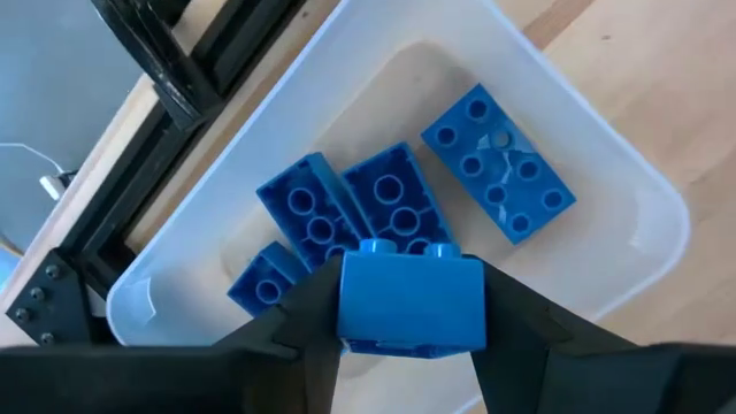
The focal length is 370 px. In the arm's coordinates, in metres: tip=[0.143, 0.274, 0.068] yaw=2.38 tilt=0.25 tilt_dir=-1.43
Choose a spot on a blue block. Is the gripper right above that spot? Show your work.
Blue block: pixel (411, 293)
Where the gripper would land: (405, 275)
Gap right in the picture ≈ 0.004 m
Gap up in the picture ≈ 0.005 m, after correcting for the viewing angle (in raw pixels, the point is below the landing spot)
Picture right, in the arm's axes = (cos(yaw), sin(yaw)) = (cos(2.38), sin(2.38)) = (-0.724, 0.690)
Picture up, in the arm's axes = (-sin(yaw), cos(yaw)) = (-0.690, -0.724)
Move = gap right × picture right + gap up × picture up = 0.004 × (-0.724, 0.690) + 0.005 × (-0.690, -0.724) = (-0.006, -0.001) m
Target = tip + move = (0.143, 0.274) + (-0.006, -0.001) = (0.137, 0.273) m
Length of the move = √((-0.006)² + (-0.001)²) = 0.006 m
Lined up (within 0.02 m)? 0.006 < 0.02, so yes
